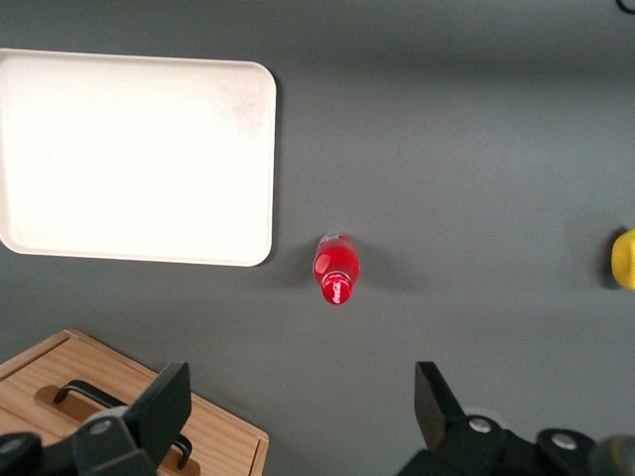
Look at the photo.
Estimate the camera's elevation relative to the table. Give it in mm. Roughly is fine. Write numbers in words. Five hundred twenty-three millimetres
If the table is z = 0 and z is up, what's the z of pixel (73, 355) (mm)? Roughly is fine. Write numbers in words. Fifty-one millimetres
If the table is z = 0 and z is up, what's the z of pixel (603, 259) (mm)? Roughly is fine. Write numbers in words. Zero millimetres
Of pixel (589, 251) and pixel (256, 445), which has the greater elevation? Pixel (256, 445)
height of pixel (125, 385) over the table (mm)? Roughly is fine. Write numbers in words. Fifty-seven millimetres
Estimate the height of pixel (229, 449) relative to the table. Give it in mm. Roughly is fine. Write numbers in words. Sixty-seven millimetres
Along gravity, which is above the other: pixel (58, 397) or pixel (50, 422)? Pixel (50, 422)
